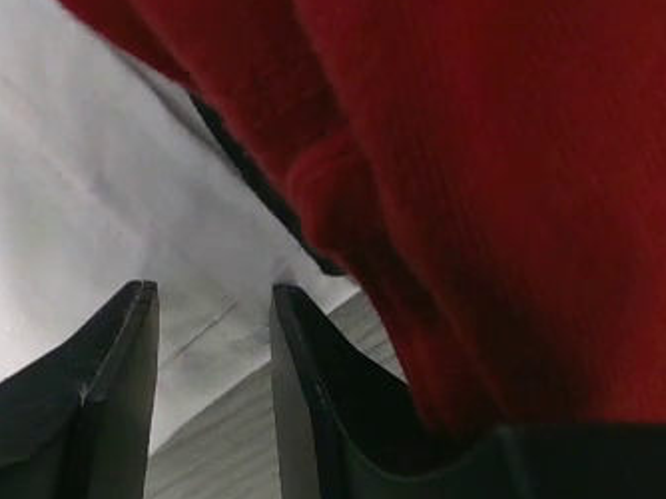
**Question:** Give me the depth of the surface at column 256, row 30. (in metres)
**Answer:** Somewhere near 0.07 m.

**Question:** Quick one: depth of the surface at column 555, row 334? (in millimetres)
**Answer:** The depth is 64 mm.

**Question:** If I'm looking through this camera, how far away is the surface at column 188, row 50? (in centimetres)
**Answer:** About 7 cm from the camera.

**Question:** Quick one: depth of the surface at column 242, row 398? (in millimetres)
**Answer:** Somewhere near 164 mm.

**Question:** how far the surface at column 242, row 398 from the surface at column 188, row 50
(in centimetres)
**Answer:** They're about 11 cm apart.

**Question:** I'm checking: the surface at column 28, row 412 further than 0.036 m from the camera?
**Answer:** Yes.

